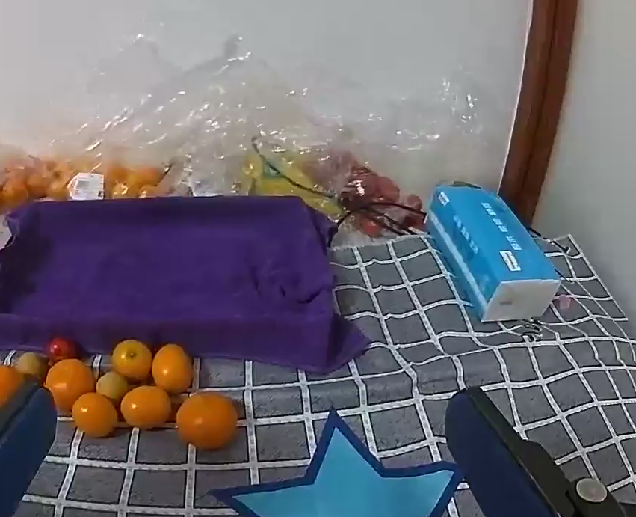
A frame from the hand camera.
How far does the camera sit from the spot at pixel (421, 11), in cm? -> 57.5cm from the camera.
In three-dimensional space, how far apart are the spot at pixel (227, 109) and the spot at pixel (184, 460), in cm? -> 42.2cm
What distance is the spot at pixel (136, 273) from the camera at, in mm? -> I'd say 443mm.
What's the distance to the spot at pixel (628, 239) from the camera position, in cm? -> Roughly 50.4cm from the viewpoint.
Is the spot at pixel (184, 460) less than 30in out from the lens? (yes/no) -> Yes
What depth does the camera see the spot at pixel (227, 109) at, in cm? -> It's 55.1cm away.
